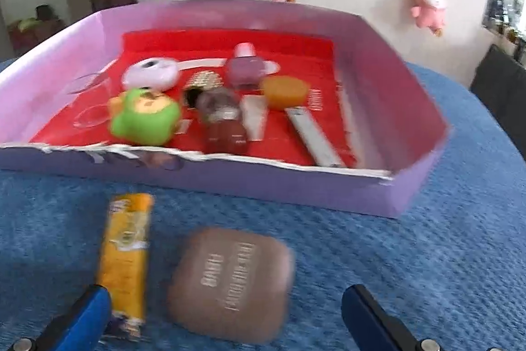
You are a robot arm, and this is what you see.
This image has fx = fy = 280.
### Depth check: which is nearer the camera, the brown rounded case located at x=230, y=285 or the dark bottle located at x=224, y=117?
The brown rounded case.

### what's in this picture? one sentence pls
A gripper is near a slim yellow item and a brown rounded case, with a purple box of small items behind them on a blue surface.

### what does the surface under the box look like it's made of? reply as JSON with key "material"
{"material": "fabric"}

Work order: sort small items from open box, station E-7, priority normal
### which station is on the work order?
The work order lists station E-7.

### How much jaw opening does the brown rounded case located at x=230, y=285 require? Use inches.
Around 1.9 inches.

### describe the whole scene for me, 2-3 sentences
A purple open box with a red base sits on a blue surface, holding a mix of small items including a green figure and a dark bottle. In front of it lie a slim yellow item and a brown rounded-square case with pale lettering. Gripper fingertips show at the bottom edge.

